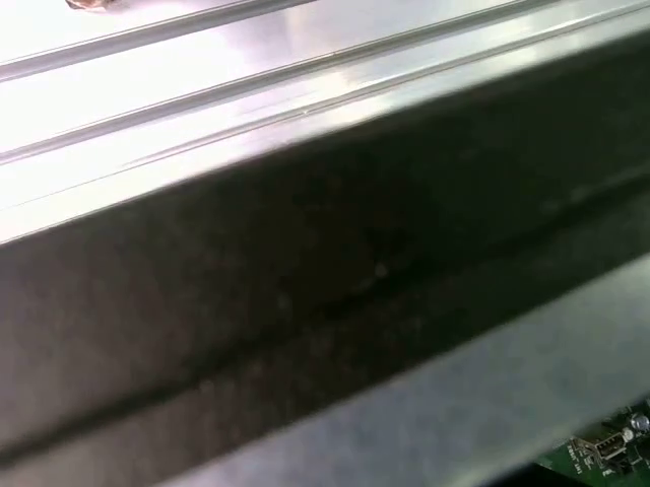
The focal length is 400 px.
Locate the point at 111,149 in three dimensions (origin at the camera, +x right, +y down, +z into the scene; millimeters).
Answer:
(-97, -45, 183)

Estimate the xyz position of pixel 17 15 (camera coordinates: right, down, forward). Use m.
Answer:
(-0.139, -0.106, 0.183)

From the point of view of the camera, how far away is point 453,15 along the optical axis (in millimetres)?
215

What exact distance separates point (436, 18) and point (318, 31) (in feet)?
0.212

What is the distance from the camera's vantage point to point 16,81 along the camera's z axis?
181 millimetres

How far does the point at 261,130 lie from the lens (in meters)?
0.193

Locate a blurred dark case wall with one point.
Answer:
(325, 284)

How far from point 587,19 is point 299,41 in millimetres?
166

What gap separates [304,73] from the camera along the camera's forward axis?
0.200m

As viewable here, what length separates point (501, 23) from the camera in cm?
21.8

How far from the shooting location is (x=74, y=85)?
18.4 centimetres

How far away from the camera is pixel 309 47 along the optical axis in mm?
202

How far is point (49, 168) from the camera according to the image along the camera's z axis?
178 mm

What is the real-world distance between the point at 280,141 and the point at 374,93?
0.054 metres

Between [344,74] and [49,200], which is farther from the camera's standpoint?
[344,74]

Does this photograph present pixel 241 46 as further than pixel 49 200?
Yes

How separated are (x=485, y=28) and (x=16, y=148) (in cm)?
24.0
